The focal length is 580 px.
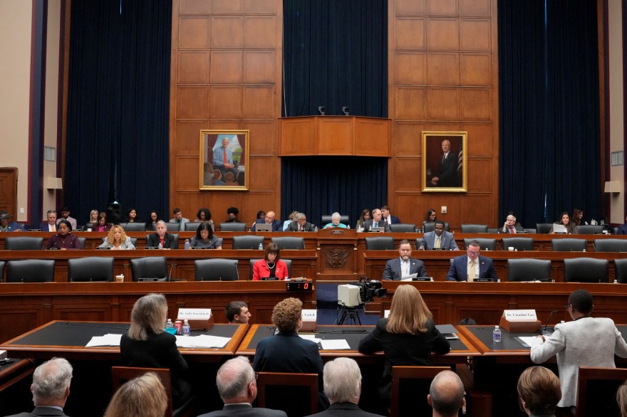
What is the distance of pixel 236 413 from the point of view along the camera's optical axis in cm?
268

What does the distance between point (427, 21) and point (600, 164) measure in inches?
214

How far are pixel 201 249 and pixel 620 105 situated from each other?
10528 millimetres

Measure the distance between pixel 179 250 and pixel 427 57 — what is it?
8.55m

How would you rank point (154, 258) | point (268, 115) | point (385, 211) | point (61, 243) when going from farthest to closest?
1. point (268, 115)
2. point (385, 211)
3. point (61, 243)
4. point (154, 258)

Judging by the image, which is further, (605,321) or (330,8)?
(330,8)

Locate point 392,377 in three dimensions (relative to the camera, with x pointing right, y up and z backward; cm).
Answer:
(48, -103, -355)

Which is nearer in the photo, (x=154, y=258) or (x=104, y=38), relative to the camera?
(x=154, y=258)

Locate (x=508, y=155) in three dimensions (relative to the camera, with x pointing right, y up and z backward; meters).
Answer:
(4.72, 1.28, -14.01)

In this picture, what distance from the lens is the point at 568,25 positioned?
14102 mm

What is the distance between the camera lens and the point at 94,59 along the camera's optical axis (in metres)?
14.2

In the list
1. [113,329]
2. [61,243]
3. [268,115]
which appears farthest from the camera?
[268,115]

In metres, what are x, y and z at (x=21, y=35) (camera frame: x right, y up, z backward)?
(-6.11, 3.63, -12.30)

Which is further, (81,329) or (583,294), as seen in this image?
(81,329)

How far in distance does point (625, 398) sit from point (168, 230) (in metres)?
9.35

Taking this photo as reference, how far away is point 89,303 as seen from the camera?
5.93 metres

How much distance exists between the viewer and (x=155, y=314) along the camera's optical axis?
3.67 m

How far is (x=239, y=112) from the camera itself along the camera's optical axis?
1393 centimetres

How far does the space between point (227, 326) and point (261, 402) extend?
1.58 m

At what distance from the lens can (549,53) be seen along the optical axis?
1411cm

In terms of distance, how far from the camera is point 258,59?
1392 cm

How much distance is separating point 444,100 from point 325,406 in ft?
37.3

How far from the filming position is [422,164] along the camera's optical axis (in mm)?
13759
